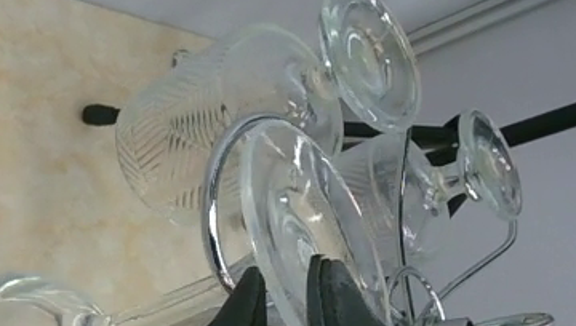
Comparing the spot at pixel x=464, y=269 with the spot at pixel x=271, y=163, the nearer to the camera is the spot at pixel x=271, y=163.
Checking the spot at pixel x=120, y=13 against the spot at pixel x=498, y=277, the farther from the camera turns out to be the spot at pixel x=498, y=277.
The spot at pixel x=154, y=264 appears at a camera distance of 60.7 centimeters.
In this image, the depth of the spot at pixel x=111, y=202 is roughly 58.7 centimeters.
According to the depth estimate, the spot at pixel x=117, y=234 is 58.3 centimeters from the camera.
